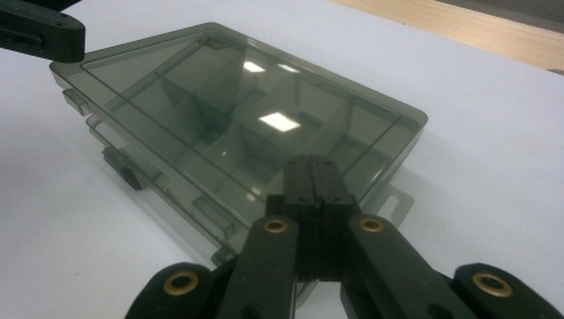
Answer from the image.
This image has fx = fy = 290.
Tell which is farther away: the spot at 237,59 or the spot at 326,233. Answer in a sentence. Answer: It's the spot at 237,59.
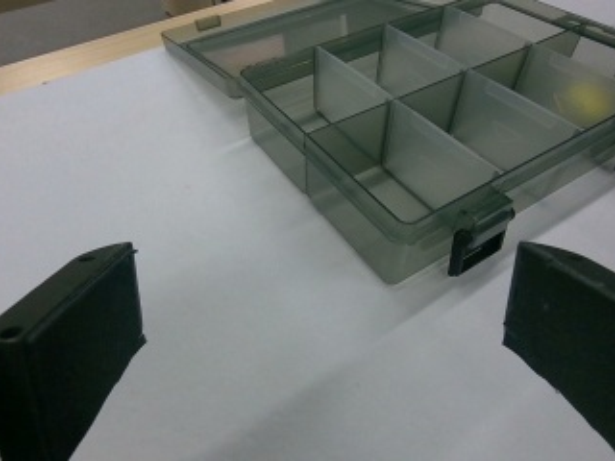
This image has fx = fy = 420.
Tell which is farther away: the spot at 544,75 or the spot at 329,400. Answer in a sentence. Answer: It's the spot at 544,75.
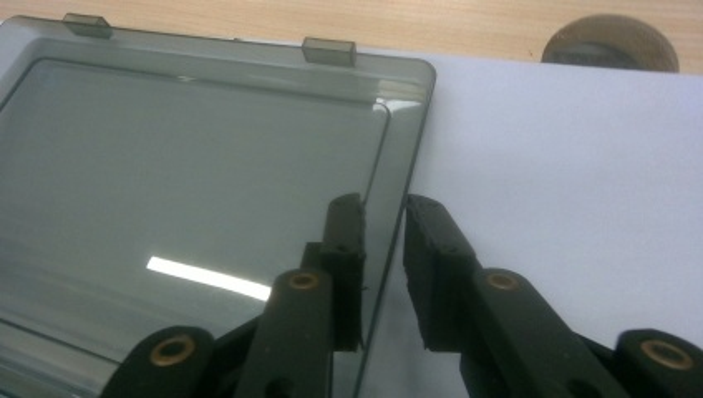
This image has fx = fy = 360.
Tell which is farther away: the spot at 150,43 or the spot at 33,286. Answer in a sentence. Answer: It's the spot at 150,43.
